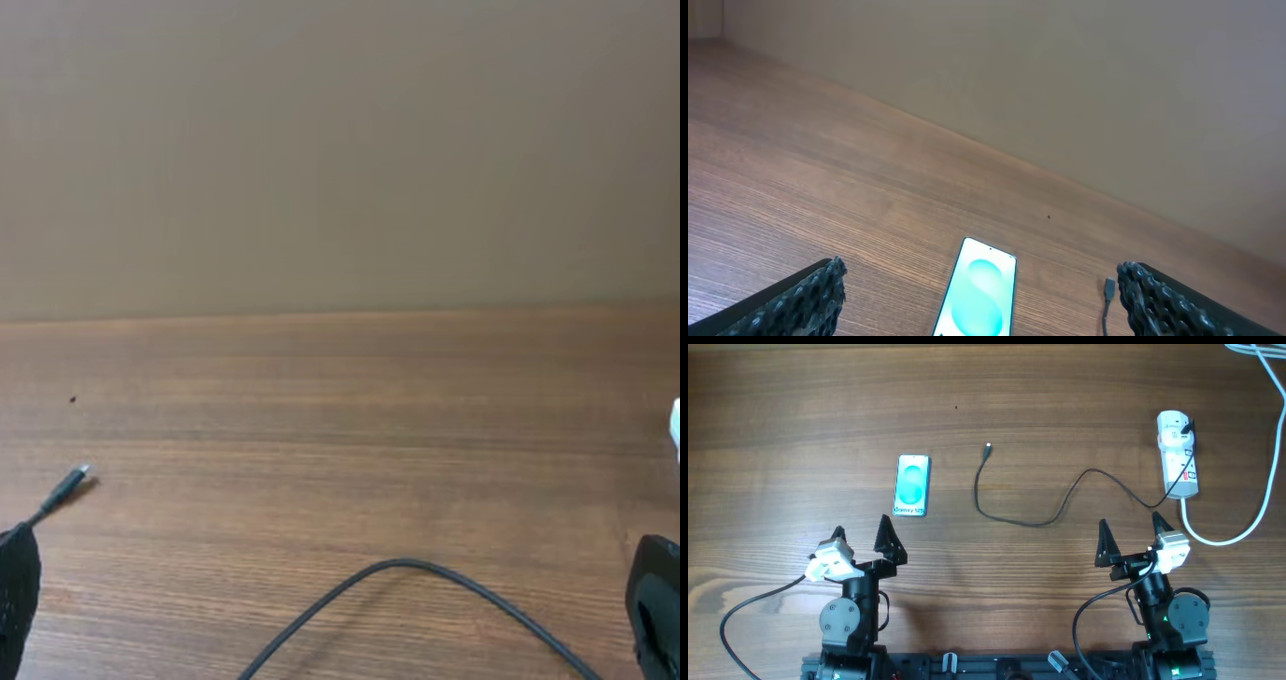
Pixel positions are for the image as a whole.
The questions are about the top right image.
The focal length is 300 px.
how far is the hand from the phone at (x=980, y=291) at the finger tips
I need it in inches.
9.0
